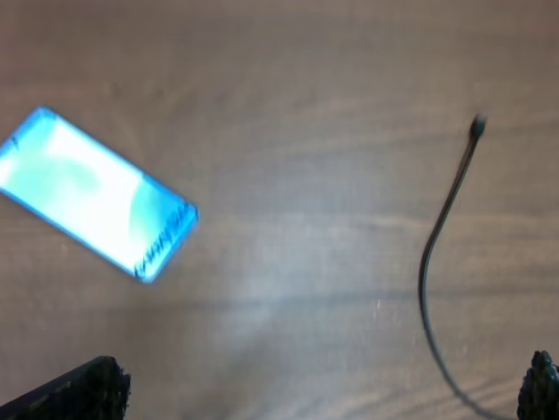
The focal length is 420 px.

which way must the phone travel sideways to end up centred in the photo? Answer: right
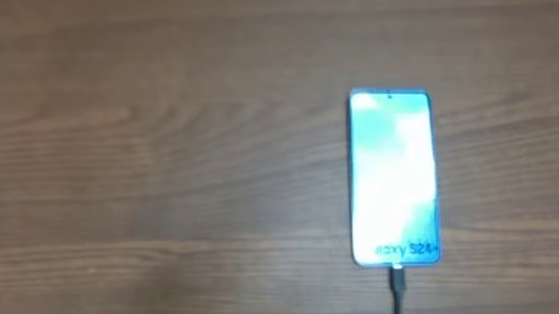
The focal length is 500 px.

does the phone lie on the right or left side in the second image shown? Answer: right
